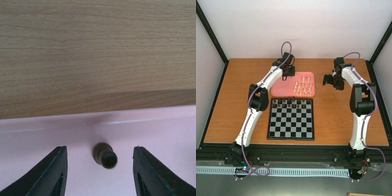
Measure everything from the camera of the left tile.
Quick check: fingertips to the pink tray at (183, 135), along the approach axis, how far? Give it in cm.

3.9 centimeters

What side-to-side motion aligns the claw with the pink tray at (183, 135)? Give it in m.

0.071 meters to the right

